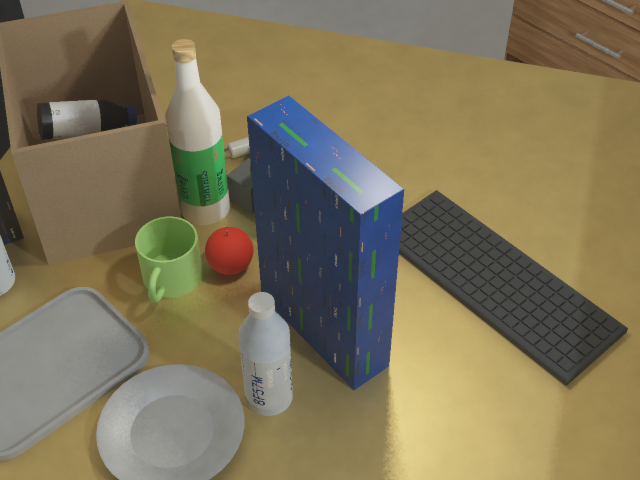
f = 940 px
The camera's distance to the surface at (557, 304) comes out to 1.30 meters.
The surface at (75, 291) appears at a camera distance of 1.33 meters.
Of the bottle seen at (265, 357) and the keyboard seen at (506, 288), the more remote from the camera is the keyboard.
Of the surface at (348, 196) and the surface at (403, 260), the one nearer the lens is the surface at (348, 196).
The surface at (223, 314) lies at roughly 1.31 meters from the camera.
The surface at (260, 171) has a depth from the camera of 1.13 meters.
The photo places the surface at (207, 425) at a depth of 1.19 meters.
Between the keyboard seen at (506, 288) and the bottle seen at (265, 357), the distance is 0.39 meters.
